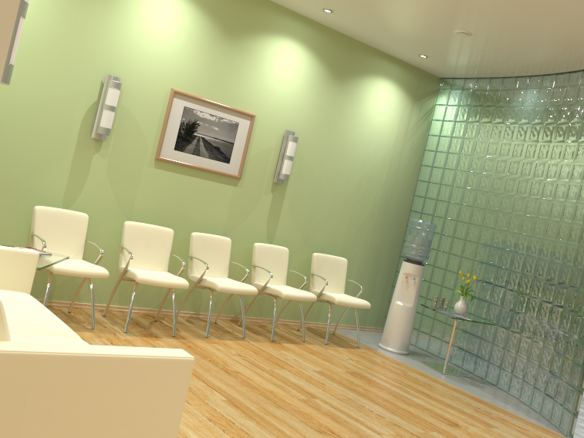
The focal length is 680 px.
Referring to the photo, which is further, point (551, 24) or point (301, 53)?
point (301, 53)

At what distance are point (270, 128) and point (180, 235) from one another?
1488mm

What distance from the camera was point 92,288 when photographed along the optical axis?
5.71m

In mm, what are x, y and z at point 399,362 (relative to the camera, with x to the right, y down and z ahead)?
(1120, 1499, 7202)

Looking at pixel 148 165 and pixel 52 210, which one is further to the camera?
pixel 148 165

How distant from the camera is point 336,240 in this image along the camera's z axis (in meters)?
8.10

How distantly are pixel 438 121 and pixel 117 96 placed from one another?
4.29m

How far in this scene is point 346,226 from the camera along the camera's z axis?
26.7 feet

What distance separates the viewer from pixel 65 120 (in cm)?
592

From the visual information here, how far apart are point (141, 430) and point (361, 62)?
599 cm

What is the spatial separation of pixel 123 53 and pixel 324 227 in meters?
3.07

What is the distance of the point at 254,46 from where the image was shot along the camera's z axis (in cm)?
694

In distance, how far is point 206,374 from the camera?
518cm

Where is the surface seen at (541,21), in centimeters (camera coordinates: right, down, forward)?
(210, -166, 567)

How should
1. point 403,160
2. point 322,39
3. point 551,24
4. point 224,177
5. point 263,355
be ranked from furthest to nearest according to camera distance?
1. point 403,160
2. point 322,39
3. point 224,177
4. point 263,355
5. point 551,24

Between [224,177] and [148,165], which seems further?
[224,177]

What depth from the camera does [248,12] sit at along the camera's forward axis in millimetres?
6831

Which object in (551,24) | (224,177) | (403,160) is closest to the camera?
(551,24)

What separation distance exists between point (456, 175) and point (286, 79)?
2.47m

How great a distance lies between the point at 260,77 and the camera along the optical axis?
7.06 metres

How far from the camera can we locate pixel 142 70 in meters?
6.26

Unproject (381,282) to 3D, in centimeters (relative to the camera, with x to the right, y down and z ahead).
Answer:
(113, 80, 868)

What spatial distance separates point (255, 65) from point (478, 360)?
395cm
